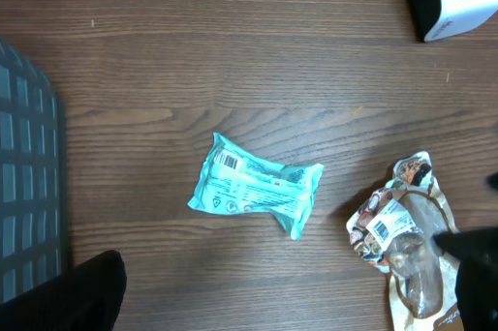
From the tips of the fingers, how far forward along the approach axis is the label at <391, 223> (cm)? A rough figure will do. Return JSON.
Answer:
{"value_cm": 19}
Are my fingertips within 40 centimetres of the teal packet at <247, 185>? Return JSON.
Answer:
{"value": true}
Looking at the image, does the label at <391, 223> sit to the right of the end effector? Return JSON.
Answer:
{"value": true}
